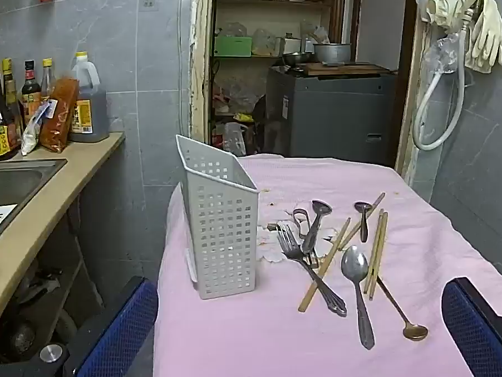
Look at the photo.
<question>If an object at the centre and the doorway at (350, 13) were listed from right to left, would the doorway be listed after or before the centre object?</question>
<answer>before</answer>
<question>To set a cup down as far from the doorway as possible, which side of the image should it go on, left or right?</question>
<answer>left</answer>
